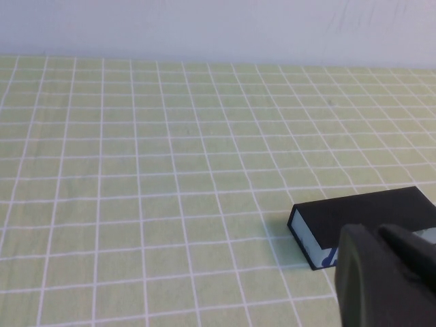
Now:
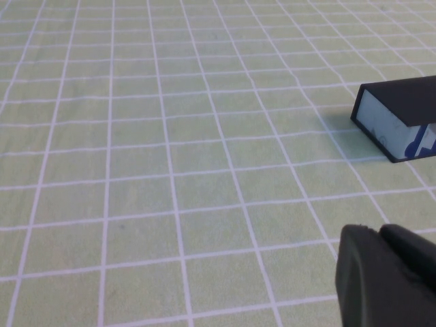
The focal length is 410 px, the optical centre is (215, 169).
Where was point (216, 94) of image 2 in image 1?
[185, 196]
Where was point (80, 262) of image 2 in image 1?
out of view
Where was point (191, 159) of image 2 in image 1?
[161, 263]
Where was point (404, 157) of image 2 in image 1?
[321, 266]
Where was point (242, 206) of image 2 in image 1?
[196, 310]
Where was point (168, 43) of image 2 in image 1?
[148, 139]
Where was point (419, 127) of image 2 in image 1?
[330, 248]
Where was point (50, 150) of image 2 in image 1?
[50, 254]
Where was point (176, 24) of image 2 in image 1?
[156, 116]
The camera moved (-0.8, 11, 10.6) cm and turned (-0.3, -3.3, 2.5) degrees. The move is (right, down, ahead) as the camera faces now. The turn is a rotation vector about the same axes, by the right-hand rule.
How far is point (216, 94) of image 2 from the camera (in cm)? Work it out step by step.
Match in image 1: (185, 196)
Lens distortion: small
Without the rotation = (185, 196) rotated by (0.3, 3.3, -2.5) degrees = (210, 195)
Parallax in y = 195 - 94 = 101 px
Pixels from centre = 195 - 169 = 26 px
Depth = (focal length * move down - pixels from centre * move ahead) / parallax = (410 * 11 - 26 * 10.6) / 101 = (4510 - 275.6) / 101 = 4234.4 / 101 = 41.9 cm
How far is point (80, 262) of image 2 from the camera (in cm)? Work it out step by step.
Match in image 1: out of view, so can't triangulate
Depth by eye ≈ 25.8 cm
